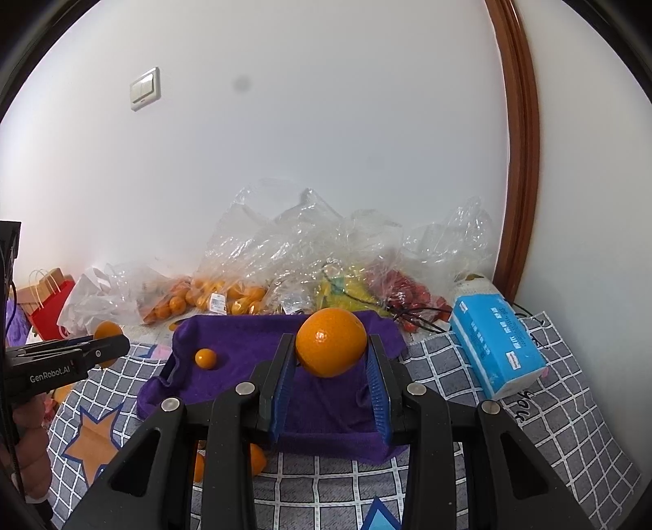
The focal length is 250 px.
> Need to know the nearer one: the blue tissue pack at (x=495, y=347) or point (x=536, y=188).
the blue tissue pack at (x=495, y=347)
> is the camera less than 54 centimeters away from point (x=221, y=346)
yes
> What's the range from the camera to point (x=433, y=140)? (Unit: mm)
roughly 403 millimeters
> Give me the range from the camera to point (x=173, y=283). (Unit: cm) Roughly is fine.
roughly 47 centimeters
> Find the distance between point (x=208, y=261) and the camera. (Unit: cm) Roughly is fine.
roughly 46 centimeters
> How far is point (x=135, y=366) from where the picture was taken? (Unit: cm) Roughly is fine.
roughly 34 centimeters
